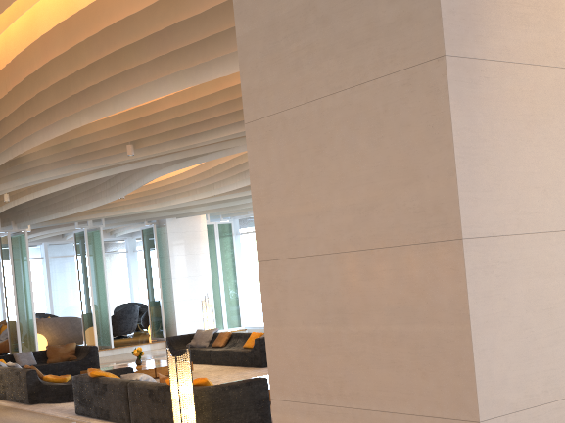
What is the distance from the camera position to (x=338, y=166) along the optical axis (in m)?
3.44

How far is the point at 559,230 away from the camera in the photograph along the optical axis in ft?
10.6

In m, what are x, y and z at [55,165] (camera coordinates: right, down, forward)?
(-3.26, -0.64, 12.71)

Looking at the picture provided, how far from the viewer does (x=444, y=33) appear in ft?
9.75

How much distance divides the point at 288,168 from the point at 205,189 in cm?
1446

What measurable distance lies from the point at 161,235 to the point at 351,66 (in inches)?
834

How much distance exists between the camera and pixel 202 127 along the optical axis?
10.7 meters

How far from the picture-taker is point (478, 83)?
305 cm

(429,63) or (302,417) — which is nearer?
(429,63)

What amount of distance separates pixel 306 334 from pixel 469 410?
0.92 m

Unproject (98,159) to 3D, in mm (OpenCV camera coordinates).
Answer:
(-2545, -716, 12233)

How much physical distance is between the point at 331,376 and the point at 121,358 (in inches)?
740

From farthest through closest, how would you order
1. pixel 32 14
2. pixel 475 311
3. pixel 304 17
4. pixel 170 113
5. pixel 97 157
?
1. pixel 97 157
2. pixel 170 113
3. pixel 32 14
4. pixel 304 17
5. pixel 475 311

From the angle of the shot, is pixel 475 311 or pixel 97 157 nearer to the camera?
pixel 475 311

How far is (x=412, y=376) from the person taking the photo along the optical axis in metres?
3.14

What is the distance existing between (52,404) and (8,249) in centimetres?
873

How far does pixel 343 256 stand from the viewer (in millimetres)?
3438

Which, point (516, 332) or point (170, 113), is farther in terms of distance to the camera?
point (170, 113)

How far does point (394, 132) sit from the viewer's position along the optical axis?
125 inches

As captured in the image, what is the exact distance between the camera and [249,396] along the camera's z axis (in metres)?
9.94

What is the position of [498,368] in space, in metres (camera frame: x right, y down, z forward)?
(0.75, 0.55, 2.96)

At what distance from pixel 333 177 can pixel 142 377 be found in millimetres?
8531

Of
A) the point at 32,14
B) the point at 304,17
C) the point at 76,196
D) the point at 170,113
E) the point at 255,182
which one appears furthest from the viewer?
the point at 76,196
